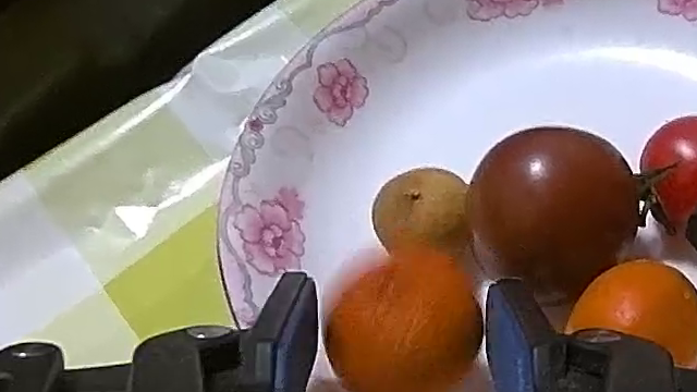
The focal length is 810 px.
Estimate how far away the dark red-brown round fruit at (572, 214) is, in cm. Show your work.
Actual size ≈ 3.9 cm
Edge pixels: (471, 180), (633, 235)
Apparent size = sqrt((633 - 471)^2 + (235 - 180)^2) = 171 px
Distance from the camera = focal length * actual size / apparent size = 810 * 3.9 / 171 = 18.5 cm
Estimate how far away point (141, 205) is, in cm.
25.0
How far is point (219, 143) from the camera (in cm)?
26.1
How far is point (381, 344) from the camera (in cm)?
14.4
